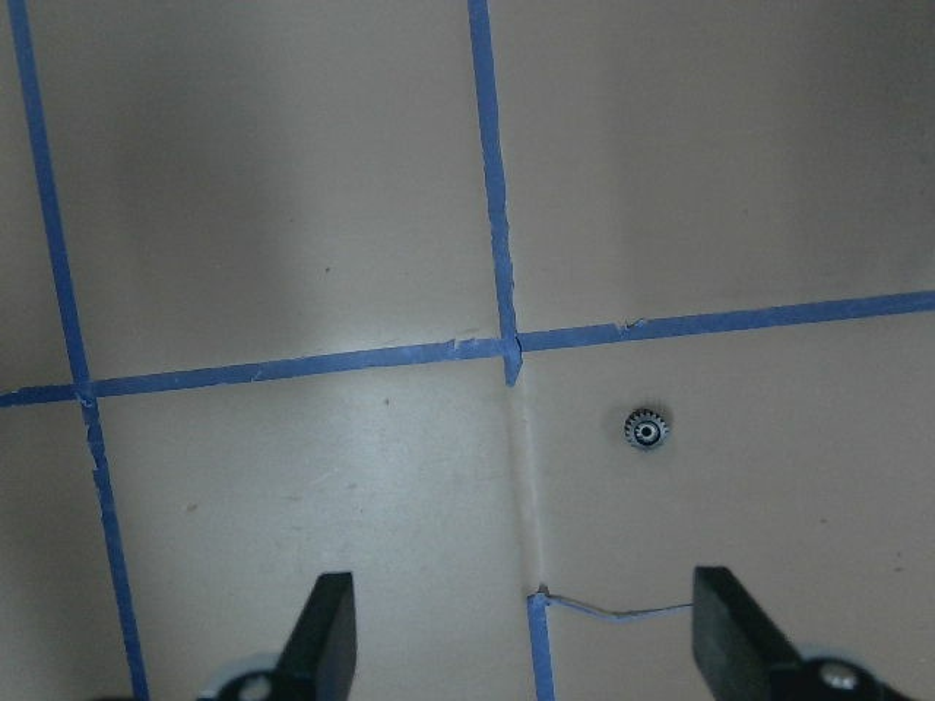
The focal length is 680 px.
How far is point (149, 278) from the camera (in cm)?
37.2
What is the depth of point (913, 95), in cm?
32.5
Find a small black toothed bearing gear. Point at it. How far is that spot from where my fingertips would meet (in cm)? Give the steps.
Where the fingertips would meet: pixel (520, 595), depth ≈ 16.0 cm
Small black toothed bearing gear: pixel (645, 430), depth ≈ 35.6 cm
Ahead = object depth - fingertip depth = 35.6 - 16.0 = 19.6 cm
Right of the fingertips ≈ 8.0 cm
Down from the fingertips ≈ -1.6 cm
Straight-line distance = √(ahead² + right² + down²) = √(19.6² + 8.0² + (-1.6)²) = 21.2 cm
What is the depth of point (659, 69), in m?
0.33
